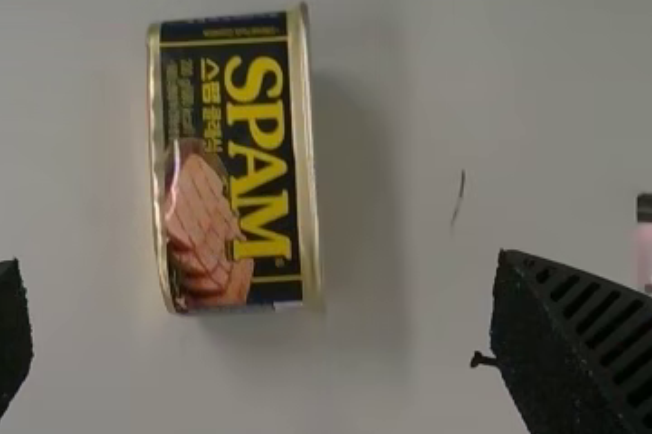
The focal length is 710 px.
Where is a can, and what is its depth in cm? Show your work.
Position in the image: (229, 113)
Endpoints: (224, 19), (240, 310)
Apparent span = sqrt((240 - 224)^2 + (310 - 19)^2) = 291 px
Actual span ≈ 9.2 cm
Distance from the camera = focal length * actual span / apparent span = 710 * 9.2 / 291 = 22.4 cm
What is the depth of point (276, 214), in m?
0.216
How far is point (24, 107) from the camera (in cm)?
27.2
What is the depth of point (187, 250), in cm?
21.6
